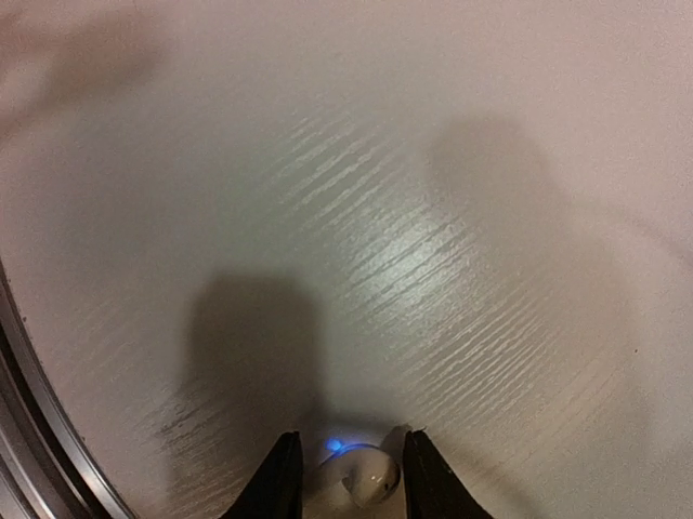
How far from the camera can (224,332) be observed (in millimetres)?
99

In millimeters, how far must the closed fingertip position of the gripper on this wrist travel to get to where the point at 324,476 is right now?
14

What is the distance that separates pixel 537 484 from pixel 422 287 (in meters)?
0.08

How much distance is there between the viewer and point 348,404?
9.8 cm

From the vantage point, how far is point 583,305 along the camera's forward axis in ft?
0.34

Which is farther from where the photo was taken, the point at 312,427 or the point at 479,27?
the point at 479,27

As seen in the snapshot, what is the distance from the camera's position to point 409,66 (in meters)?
0.11

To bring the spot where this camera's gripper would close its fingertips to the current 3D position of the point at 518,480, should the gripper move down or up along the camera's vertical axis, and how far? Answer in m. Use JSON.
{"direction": "down", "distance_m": 0.020}

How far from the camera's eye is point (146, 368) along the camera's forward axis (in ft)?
0.32

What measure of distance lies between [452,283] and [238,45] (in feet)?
0.35

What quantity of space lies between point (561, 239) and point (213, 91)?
0.12m

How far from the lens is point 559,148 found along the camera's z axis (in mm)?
111

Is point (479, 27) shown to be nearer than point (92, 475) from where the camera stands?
No

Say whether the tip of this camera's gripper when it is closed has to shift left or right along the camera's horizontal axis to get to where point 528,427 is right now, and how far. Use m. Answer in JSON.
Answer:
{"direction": "right", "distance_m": 0.056}

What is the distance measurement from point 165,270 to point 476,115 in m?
0.11

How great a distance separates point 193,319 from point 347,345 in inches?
1.76

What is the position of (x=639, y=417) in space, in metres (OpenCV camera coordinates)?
(0.110, 0.060, 0.100)

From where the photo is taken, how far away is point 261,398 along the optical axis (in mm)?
97

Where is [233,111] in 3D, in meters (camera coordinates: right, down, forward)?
(-0.037, -0.047, 0.108)

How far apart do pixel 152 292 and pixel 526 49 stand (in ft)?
0.52

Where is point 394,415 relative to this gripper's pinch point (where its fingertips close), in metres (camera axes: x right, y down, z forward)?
(0.012, -0.008, 0.005)

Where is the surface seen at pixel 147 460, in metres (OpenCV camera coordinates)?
(-0.063, 0.064, 0.093)

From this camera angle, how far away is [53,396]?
9.3cm

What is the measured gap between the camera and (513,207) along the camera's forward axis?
4.24 inches
